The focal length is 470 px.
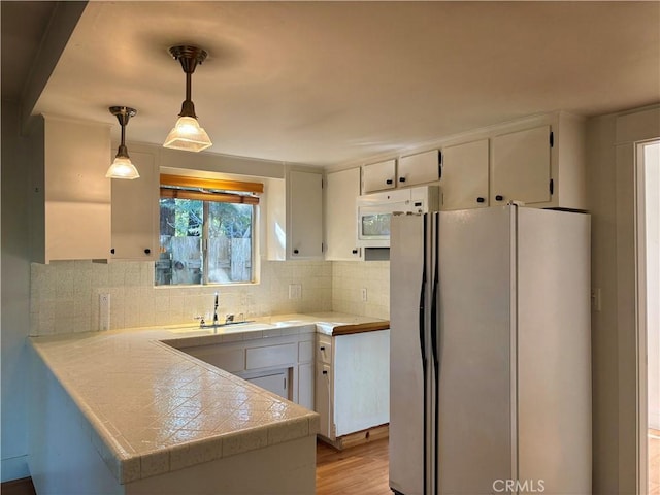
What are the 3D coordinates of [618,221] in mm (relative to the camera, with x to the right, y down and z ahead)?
(1535, -140, 2479)

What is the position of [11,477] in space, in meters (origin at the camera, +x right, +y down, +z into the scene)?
(-1.94, 1.40, 2.83)

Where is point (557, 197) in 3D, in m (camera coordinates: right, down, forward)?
(1.19, -0.26, 2.43)

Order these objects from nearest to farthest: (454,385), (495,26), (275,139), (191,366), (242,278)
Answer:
(495,26), (191,366), (454,385), (275,139), (242,278)

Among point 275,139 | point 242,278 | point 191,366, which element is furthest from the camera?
point 242,278

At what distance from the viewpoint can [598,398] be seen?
2.54m

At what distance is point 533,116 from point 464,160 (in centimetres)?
49

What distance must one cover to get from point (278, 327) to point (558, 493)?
6.59ft

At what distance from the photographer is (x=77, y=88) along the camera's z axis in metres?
2.09

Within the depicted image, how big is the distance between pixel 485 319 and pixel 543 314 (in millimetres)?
297

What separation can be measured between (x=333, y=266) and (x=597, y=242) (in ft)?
7.95

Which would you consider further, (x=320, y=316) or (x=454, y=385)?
(x=320, y=316)

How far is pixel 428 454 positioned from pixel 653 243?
3078 mm

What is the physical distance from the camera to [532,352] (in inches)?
88.4

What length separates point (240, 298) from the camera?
3.95 metres

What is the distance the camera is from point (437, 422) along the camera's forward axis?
8.21 feet

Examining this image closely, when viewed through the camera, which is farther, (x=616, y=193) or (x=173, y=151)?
(x=173, y=151)

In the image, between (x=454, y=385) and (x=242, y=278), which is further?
(x=242, y=278)

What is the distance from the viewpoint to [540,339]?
89.7 inches

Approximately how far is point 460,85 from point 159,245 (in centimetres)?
224

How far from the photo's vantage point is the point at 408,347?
8.77 feet

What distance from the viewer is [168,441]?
126 cm

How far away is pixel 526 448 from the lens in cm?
220
